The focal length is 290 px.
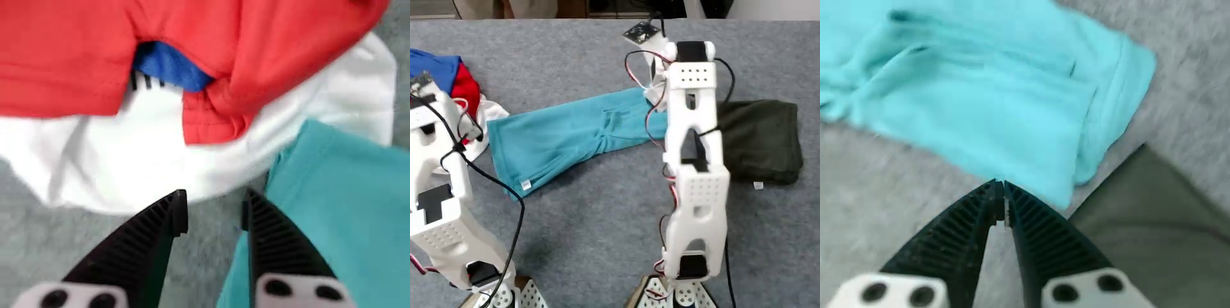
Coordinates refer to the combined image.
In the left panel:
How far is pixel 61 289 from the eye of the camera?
7.3 centimetres

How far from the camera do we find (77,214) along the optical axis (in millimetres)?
156

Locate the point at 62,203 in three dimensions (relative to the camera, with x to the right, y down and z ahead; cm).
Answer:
(-6.5, 2.5, 14.0)

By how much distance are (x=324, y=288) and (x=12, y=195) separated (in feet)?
0.489

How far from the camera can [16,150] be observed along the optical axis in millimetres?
131

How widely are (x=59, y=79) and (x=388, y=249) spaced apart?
0.191 metres

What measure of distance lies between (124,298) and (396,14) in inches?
6.11

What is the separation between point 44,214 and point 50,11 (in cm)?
10.1

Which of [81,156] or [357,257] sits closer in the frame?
[81,156]

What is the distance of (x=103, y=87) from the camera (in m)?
0.119

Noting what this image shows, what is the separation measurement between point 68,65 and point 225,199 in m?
0.097

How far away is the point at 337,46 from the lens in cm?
9.5

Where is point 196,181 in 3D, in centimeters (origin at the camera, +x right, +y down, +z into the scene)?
(-0.1, 1.5, 14.7)

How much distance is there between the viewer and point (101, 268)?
8.4 cm

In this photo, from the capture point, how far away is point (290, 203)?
153mm

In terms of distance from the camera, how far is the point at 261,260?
86 mm

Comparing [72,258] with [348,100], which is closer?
[348,100]

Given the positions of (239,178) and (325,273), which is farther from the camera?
(239,178)

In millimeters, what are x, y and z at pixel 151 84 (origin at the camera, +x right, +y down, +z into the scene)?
(-20, -29, 129)

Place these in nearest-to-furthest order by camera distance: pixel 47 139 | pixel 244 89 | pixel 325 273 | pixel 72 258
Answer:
pixel 325 273 → pixel 244 89 → pixel 47 139 → pixel 72 258

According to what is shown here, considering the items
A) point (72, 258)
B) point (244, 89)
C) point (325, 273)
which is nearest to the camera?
point (325, 273)

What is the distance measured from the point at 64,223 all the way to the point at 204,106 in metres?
0.099

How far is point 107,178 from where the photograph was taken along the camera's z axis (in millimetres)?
145
